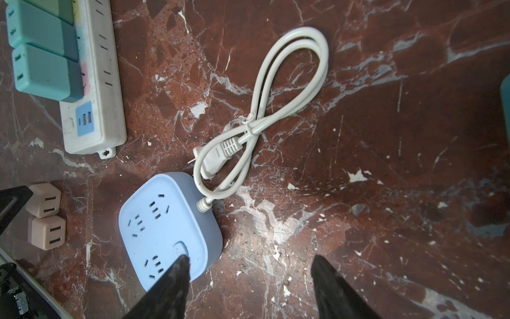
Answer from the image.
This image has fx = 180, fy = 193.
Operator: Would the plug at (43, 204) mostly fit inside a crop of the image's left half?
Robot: Yes.
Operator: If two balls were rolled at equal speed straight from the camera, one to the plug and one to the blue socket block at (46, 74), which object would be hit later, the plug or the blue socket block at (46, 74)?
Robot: The plug.
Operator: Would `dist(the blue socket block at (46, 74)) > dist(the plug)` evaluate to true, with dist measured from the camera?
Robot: No.
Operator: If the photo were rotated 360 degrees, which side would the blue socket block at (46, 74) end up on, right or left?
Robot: Left.
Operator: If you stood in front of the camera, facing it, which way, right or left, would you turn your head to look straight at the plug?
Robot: Right.
